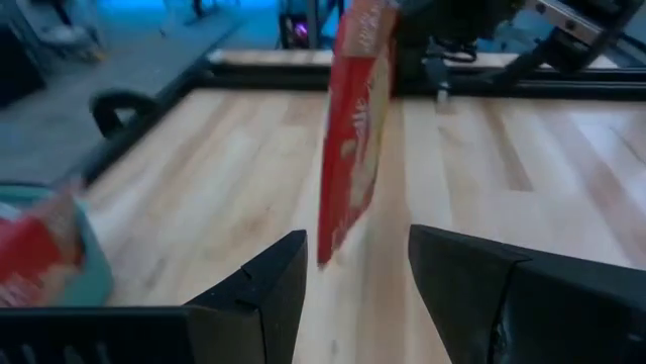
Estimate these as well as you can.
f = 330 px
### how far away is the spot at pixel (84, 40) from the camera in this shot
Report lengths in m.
about 2.839 m

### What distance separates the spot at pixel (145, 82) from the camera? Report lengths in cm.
about 239.2 cm

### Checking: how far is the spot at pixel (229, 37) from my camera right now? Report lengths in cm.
about 302.7 cm

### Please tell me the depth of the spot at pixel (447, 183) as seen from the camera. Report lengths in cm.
about 35.7 cm

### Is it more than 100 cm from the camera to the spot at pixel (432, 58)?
no

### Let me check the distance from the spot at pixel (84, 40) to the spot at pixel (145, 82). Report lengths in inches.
about 41.1 in

